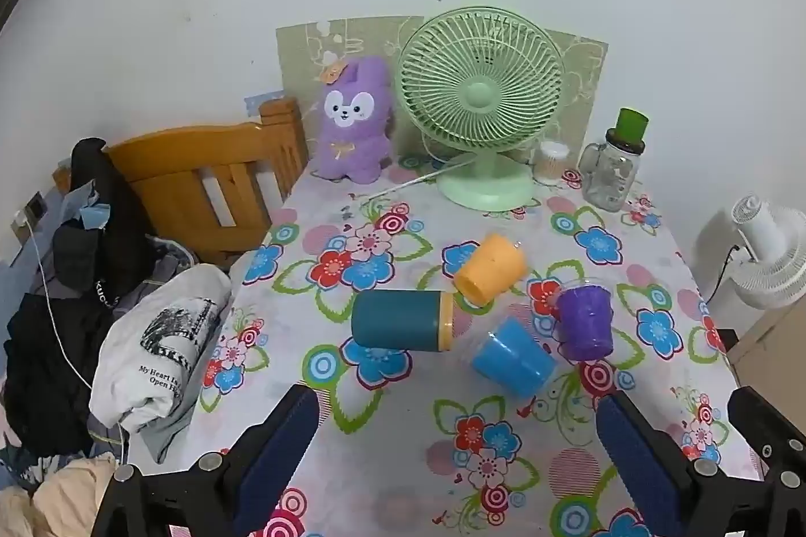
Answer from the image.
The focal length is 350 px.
Would a left-to-right scan of this photo reach the purple cup at <583, 304> before the purple plush rabbit at <354, 144>? No.
After releasing the green desk fan at <478, 79>, which way in the camera image should the wrist move to get to the purple plush rabbit at <354, 144>, right or left? Left.
The purple cup at <583, 304> sits toward which compass direction, west or east, if this photo was taken with the camera level and looking south? West.
